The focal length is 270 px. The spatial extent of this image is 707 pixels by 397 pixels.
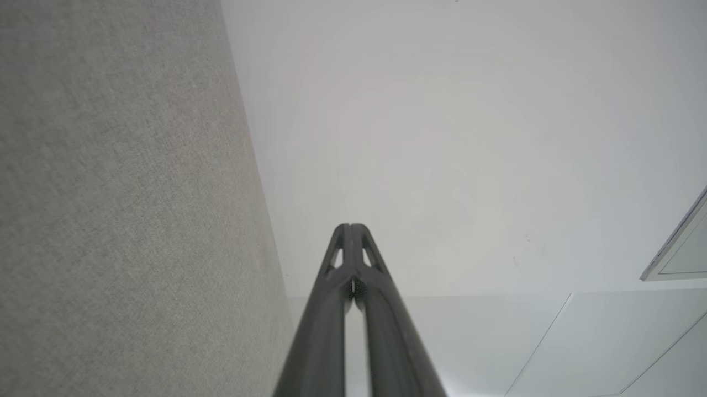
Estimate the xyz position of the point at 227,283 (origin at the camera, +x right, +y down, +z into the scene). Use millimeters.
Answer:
(-109, 82, 236)

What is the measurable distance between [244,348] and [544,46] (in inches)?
19.80

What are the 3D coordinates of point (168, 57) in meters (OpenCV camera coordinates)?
(-0.134, -0.098, 0.193)

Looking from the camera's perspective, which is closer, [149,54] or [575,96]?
[149,54]

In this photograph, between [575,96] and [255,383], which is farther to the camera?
[575,96]

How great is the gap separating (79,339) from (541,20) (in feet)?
1.796

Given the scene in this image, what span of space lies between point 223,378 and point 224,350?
0.022 meters

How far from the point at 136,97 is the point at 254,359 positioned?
0.256m

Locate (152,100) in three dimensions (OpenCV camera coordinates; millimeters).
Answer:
(-132, -60, 175)

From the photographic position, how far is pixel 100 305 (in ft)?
0.431

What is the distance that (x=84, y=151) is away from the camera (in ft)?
0.426

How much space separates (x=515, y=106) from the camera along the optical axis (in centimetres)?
37.1

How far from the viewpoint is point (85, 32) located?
0.430ft

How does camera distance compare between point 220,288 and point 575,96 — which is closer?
point 220,288

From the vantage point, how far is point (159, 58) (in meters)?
0.184

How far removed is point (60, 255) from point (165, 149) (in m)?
0.089

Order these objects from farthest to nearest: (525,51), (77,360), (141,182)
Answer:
(525,51) → (141,182) → (77,360)

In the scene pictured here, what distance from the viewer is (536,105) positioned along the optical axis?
0.368 metres

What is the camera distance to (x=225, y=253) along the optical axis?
0.781 ft

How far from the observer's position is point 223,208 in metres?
0.246

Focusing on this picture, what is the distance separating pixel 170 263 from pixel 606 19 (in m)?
0.587

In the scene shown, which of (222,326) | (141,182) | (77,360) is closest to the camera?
(77,360)

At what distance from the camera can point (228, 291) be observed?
0.236 meters
